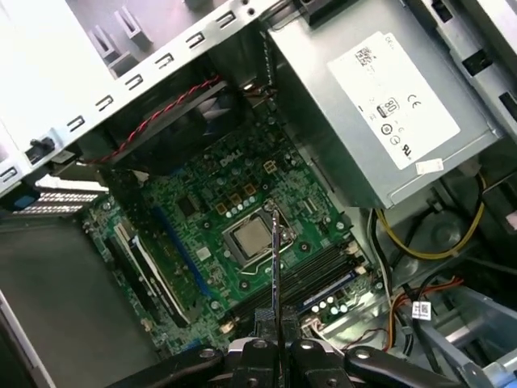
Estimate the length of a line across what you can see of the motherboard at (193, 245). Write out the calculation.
Actual size ≈ 24.4 cm
Endpoints: (115, 276), (326, 195)
Apparent size = √((326 - 115)² + (276 - 195)²) = 226 px
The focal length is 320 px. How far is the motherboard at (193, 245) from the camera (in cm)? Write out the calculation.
Depth = focal length · actual size / apparent size = 320 · 24.4 / 226 = 34.5 cm
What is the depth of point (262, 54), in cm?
25.0
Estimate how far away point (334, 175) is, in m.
0.29
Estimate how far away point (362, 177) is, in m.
0.20
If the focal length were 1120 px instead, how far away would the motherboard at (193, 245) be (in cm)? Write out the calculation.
Depth = focal length · actual size / apparent size = 1120 · 24.4 / 226 = 120.9 cm
